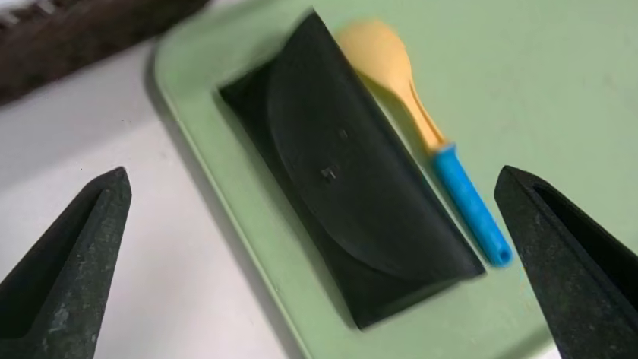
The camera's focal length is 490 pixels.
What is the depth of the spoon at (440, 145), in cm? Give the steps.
Actual size ~ 15.8 cm
Opposite edges: (355, 22), (502, 233)
Apparent size = sqrt((502 - 355)**2 + (233 - 22)**2) = 257 px
Depth = focal length * actual size / apparent size = 490 * 15.8 / 257 = 30.1 cm
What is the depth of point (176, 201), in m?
0.28
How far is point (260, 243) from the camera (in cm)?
27.7
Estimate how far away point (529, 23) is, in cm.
33.2
